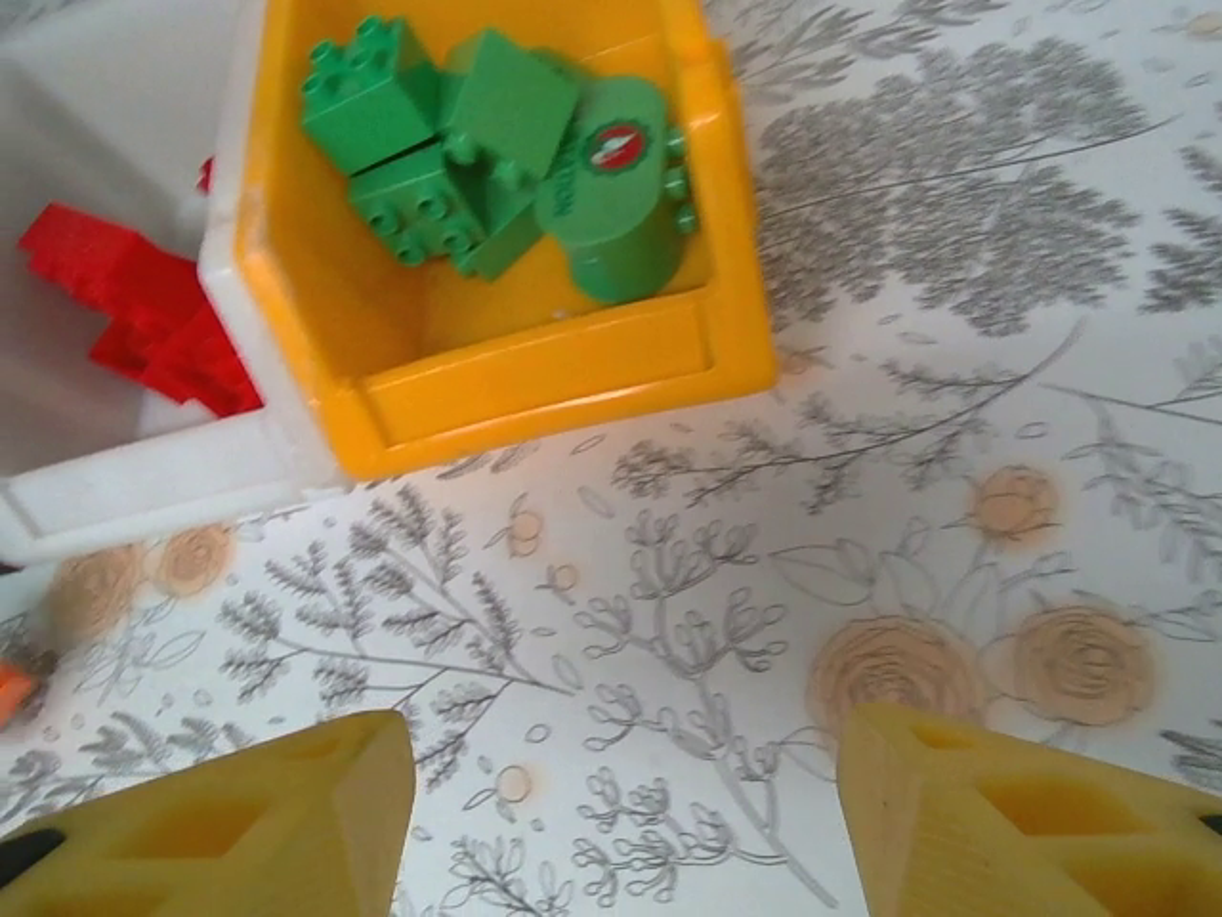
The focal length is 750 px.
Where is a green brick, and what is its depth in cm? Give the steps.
Position in the image: (371, 94)
Endpoints: (306, 129), (430, 62)
Size in the image = √((430 − 306)² + (129 − 62)²) = 141 px
True size ≈ 3.9 cm
Depth = focal length × true size / size in the image = 750 × 3.9 / 141 = 20.7 cm
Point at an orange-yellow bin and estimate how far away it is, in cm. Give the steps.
Position in the image: (422, 367)
Endpoints: (234, 250), (749, 182)
Size in the image = √((749 − 234)² + (250 − 182)²) = 519 px
True size ≈ 12.2 cm
Depth = focal length × true size / size in the image = 750 × 12.2 / 519 = 17.6 cm
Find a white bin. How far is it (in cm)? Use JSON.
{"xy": [111, 85], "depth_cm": 26.8}
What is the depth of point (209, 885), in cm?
5.6
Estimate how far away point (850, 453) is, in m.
0.199
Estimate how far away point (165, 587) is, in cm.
24.8
